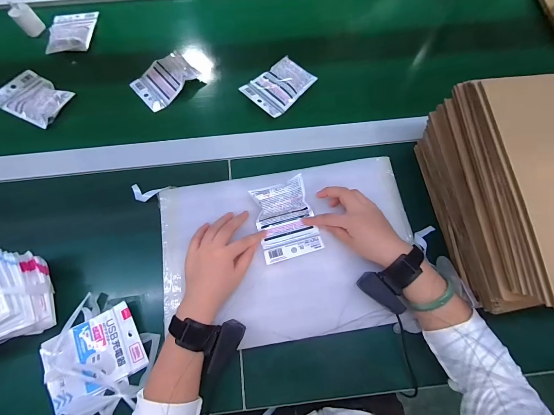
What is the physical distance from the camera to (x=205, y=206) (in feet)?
1.601

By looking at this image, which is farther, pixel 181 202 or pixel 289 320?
pixel 181 202

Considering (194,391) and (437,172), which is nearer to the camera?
(194,391)

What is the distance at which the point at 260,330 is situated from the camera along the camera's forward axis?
1.397 ft

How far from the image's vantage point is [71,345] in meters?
0.416

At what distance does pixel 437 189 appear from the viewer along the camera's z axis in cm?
45.9

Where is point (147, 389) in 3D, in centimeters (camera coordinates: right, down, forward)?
(-16.9, 23.7, 36.2)

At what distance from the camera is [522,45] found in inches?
26.17

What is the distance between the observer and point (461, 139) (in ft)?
1.271

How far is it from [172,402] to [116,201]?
455mm

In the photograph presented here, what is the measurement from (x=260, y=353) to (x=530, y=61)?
35.13 inches

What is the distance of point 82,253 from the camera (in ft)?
1.927

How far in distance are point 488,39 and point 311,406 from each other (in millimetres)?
974

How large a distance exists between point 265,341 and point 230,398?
0.088 m

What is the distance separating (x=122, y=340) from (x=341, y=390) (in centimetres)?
35.3

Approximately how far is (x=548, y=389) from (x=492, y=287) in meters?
1.179

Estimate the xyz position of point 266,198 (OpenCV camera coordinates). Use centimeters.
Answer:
(-1.6, -1.5, 44.4)

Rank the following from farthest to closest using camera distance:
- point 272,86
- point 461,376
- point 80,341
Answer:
point 272,86, point 80,341, point 461,376

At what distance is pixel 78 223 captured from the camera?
58.8 cm

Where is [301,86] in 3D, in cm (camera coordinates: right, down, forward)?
(5.0, -24.6, 56.0)

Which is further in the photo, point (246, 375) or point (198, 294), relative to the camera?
point (246, 375)

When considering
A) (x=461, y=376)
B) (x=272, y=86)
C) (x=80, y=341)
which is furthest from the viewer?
(x=272, y=86)

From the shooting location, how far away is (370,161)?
0.495 m
